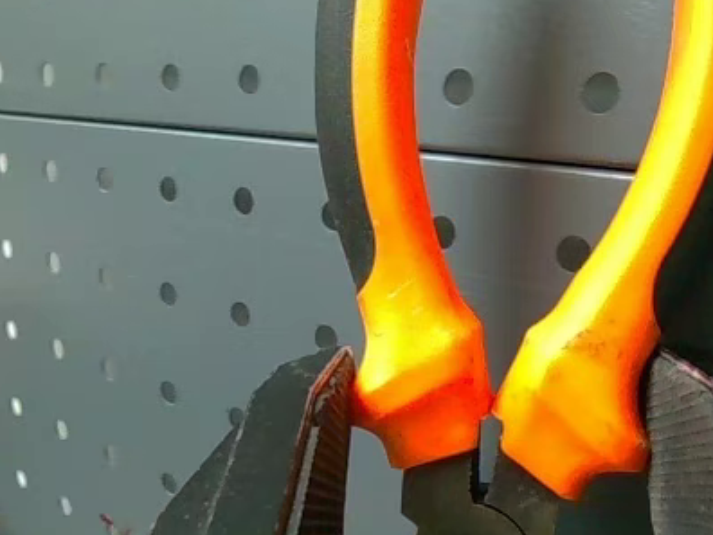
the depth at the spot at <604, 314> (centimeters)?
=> The depth is 8.5 centimeters.
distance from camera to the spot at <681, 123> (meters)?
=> Its depth is about 0.084 meters.
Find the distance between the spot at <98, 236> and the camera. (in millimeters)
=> That's 182 millimeters.
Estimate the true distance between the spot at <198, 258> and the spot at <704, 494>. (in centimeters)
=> Close to 11.6 centimeters.
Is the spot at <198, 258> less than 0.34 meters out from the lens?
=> Yes.
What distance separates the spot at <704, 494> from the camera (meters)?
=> 0.073 meters from the camera.
